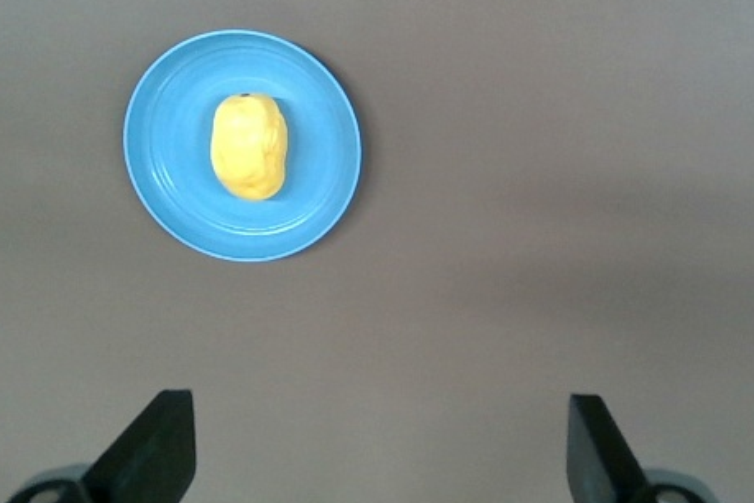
Is the yellow potato closer to the image's left edge than to its right edge?
yes
If the two vertical halves of the frame changed places, would the blue plate near <219, 64> be found to the right of the centre line?
yes
Could a small leftward step, from the camera's view, help line the gripper up with the yellow potato?
yes
